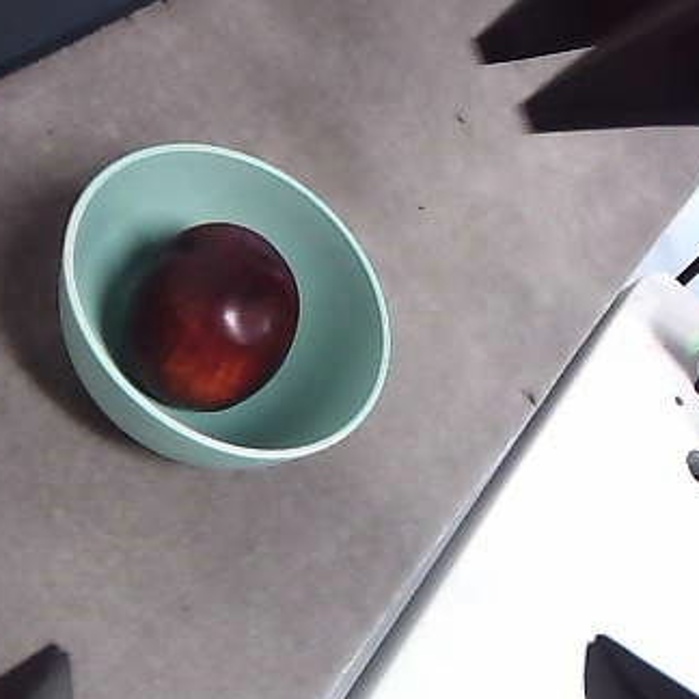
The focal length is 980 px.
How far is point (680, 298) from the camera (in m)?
0.564
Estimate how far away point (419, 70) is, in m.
0.523
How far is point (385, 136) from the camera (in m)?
0.489
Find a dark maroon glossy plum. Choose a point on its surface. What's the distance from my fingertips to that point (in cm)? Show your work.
Where the fingertips would meet: at (339, 668), depth ≈ 12.3 cm
Dark maroon glossy plum: at (216, 311), depth ≈ 32.7 cm
Ahead = object depth - fingertip depth = 32.7 - 12.3 = 20.4 cm
Right of the fingertips ≈ -3.9 cm
Down from the fingertips ≈ -7.0 cm
Distance = sqrt(ahead^2 + right^2 + down^2) = sqrt(20.4^2 + (-3.9)^2 + (-7.0)^2) = 21.9 cm
